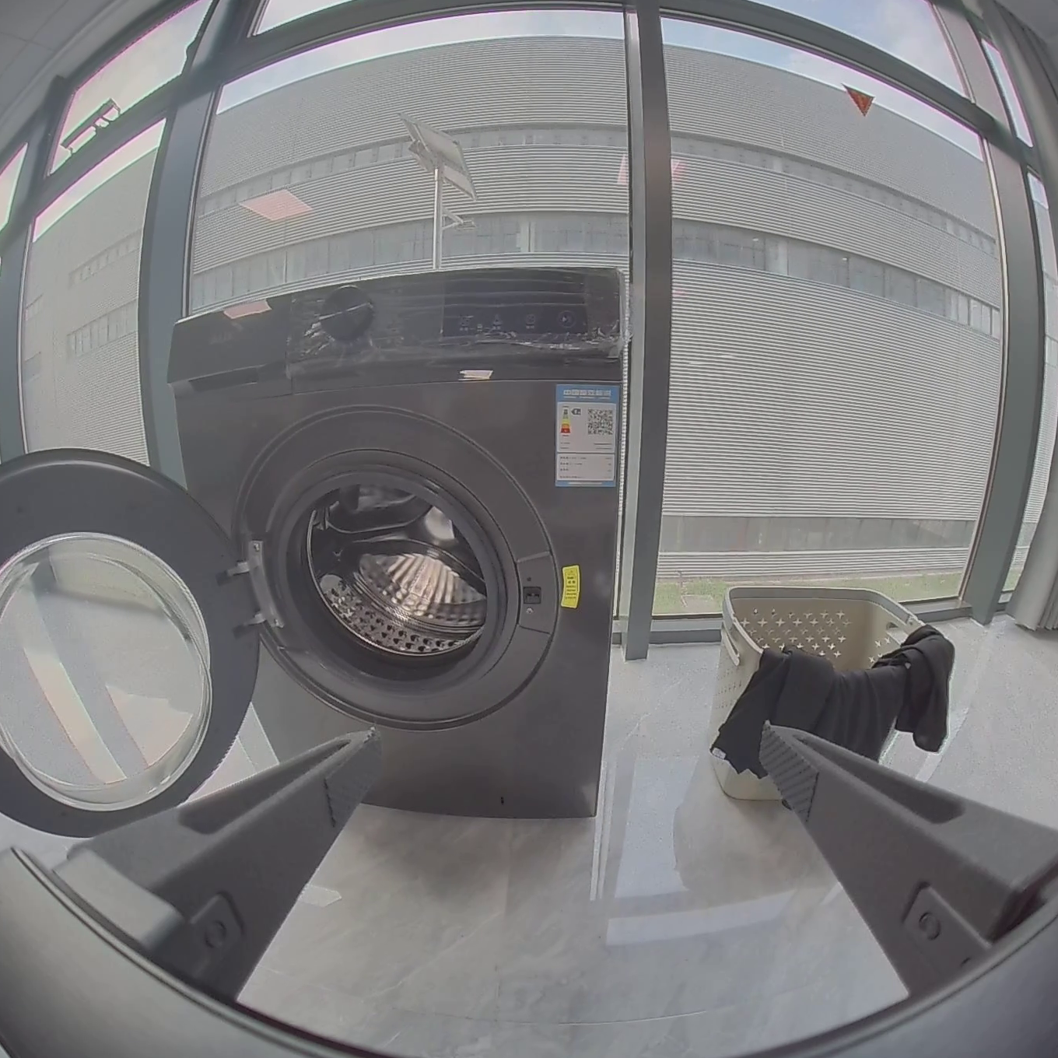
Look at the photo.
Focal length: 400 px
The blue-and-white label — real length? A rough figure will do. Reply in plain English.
It measures roughly 4 in.
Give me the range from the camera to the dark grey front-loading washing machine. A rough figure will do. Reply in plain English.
It's roughly 17 in from the lens.
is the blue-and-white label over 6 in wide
No.
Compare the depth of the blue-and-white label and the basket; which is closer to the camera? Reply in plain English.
The blue-and-white label is nearer the lens.
